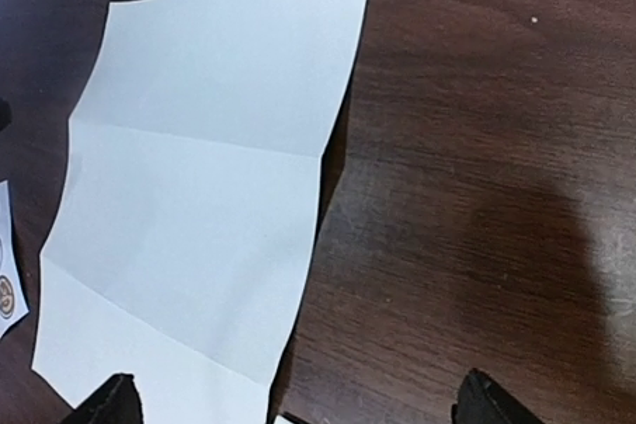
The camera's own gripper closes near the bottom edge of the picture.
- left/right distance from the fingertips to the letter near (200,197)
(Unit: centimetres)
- 4.3 cm to the left
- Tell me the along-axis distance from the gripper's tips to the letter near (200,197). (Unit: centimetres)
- 12.3 cm
